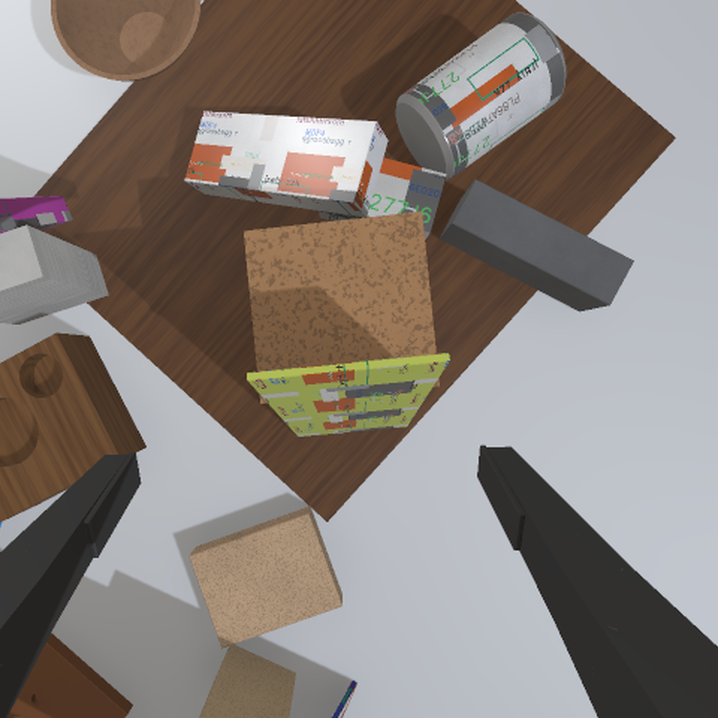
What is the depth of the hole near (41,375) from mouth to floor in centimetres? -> 1.9
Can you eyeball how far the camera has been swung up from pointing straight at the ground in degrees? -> 2
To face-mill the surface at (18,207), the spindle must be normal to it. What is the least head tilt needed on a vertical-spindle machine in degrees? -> 90
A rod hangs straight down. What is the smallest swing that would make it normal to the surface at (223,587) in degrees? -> 0
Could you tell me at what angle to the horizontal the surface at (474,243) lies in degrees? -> 89
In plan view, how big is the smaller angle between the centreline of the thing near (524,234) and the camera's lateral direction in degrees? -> 28
